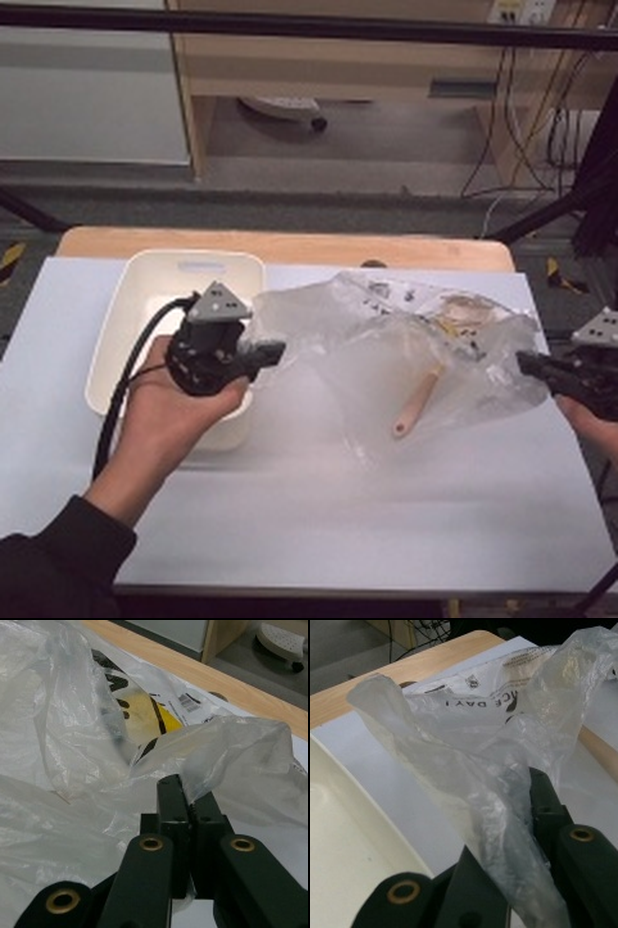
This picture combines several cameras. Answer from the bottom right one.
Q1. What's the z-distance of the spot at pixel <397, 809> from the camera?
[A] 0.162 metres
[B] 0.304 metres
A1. B

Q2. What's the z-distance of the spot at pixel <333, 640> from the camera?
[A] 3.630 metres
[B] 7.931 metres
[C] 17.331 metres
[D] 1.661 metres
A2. D

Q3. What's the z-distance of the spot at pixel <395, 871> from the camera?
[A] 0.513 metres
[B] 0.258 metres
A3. B

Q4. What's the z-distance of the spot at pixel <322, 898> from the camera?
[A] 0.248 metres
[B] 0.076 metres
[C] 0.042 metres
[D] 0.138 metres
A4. A

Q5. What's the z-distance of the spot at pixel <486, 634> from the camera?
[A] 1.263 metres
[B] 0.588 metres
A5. B

